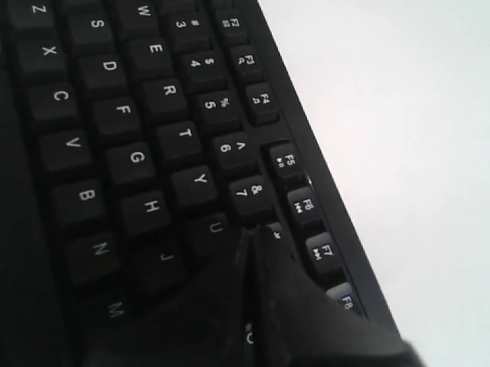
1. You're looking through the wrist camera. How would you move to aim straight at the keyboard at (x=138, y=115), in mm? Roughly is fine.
In the plane at right angles to the fingers, the tool must move to align with the keyboard at (x=138, y=115) by 41 mm left and 43 mm up.
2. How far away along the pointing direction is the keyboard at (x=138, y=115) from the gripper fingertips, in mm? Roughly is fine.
Projected onto the approach axis, the distance from the fingertips to the keyboard at (x=138, y=115) comes to 40 mm.
